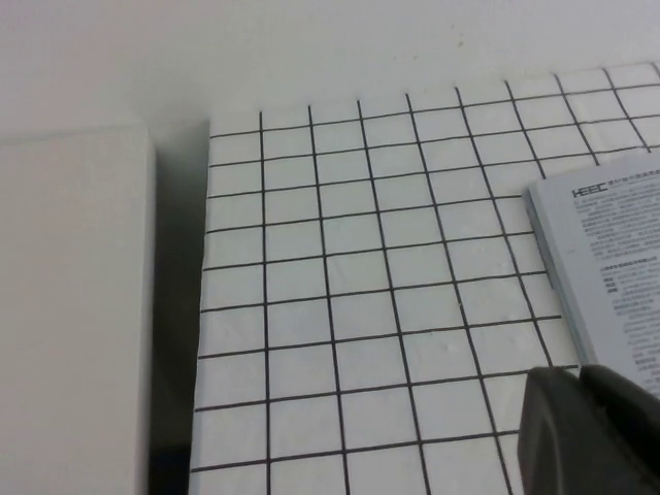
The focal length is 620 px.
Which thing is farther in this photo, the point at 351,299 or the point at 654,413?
the point at 351,299

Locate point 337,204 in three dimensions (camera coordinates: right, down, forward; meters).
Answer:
(0.010, -0.045, 0.548)

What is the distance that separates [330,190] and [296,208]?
0.036 m

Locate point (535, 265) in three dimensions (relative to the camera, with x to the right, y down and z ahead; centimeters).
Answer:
(16.3, 0.8, 48.7)

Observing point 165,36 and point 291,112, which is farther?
point 291,112

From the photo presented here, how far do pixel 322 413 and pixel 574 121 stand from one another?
0.370 metres

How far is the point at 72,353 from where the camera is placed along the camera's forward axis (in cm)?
47.5

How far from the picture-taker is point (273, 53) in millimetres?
586

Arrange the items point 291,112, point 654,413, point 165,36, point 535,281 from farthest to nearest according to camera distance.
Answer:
point 291,112, point 165,36, point 535,281, point 654,413

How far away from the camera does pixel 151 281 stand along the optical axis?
1.760ft

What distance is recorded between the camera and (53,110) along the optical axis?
0.621m

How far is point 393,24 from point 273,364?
12.90 inches

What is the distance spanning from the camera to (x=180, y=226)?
2.308 ft

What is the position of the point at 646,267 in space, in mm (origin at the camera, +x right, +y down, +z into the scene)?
(242, 9, 476)

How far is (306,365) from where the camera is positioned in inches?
17.61

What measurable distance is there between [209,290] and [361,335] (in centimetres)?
13.0

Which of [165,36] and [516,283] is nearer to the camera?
[516,283]

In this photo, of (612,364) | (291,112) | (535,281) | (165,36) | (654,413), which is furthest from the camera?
(291,112)

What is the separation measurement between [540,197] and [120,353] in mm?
363

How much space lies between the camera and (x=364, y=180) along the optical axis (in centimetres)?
56.4

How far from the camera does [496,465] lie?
15.40 inches

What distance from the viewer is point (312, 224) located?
1.757ft
